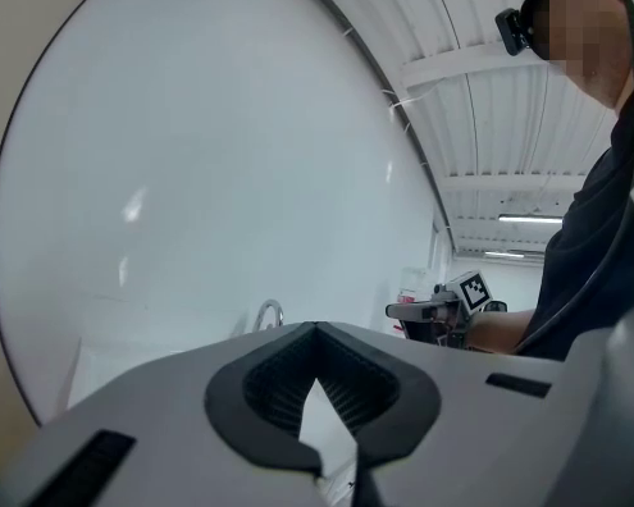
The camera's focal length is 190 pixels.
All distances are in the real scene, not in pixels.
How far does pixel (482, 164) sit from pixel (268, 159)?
2868 mm
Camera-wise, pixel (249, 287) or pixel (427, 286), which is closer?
pixel (249, 287)
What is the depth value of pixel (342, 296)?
1125 mm
